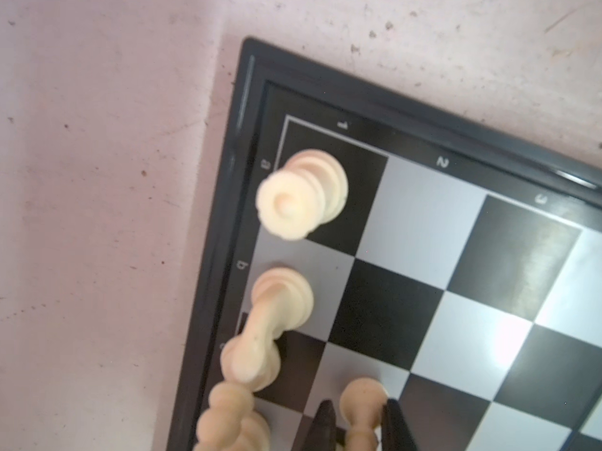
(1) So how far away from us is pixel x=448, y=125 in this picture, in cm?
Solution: Approx. 8 centimetres
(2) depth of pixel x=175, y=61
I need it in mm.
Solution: Approx. 110 millimetres
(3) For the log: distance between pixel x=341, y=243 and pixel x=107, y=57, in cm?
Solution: Approx. 9 centimetres
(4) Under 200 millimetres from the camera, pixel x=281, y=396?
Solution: Yes
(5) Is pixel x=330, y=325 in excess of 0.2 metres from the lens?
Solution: No
